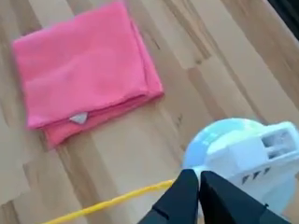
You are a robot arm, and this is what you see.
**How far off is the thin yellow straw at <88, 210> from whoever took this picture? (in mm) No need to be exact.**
329 millimetres

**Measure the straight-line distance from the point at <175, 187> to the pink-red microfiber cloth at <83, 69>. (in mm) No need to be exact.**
323 millimetres

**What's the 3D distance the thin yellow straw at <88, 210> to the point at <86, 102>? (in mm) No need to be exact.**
125 millimetres

